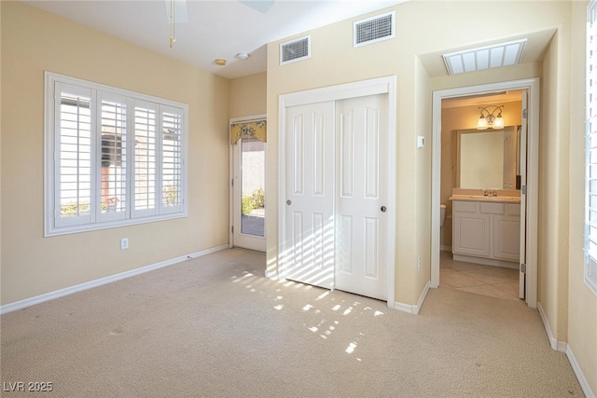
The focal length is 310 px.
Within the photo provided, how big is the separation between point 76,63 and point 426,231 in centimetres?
406

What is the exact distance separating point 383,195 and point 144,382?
2.32 m

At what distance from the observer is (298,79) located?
11.1 ft

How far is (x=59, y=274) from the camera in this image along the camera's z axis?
3.15 meters

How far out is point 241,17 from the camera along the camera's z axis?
9.93 feet

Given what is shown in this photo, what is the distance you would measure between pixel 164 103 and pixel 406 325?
3.81m

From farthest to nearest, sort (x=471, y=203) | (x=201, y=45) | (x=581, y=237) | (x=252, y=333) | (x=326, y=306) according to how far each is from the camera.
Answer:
(x=471, y=203) > (x=201, y=45) > (x=326, y=306) > (x=252, y=333) > (x=581, y=237)

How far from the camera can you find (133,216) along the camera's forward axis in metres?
3.80

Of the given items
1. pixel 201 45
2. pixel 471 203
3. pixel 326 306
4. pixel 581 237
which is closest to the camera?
pixel 581 237

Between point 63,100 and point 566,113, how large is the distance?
14.2ft

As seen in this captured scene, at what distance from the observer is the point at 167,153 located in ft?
13.6

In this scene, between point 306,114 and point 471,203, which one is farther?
point 471,203

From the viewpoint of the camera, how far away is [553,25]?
218 cm

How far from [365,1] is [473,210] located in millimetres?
3177

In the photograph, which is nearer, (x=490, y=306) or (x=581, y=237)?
(x=581, y=237)

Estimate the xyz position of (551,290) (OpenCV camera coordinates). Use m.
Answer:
(1.88, 0.68, 2.30)

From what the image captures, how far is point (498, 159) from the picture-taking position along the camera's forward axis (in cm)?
472

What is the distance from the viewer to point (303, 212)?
11.3 feet

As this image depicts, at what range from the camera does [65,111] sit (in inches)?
123

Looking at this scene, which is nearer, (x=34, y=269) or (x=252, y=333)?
(x=252, y=333)

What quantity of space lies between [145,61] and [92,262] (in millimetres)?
2471

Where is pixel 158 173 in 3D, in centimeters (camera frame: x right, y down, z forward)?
(-183, -33, 405)

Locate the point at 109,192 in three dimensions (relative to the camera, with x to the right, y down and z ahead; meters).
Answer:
(-2.14, -0.07, 3.52)
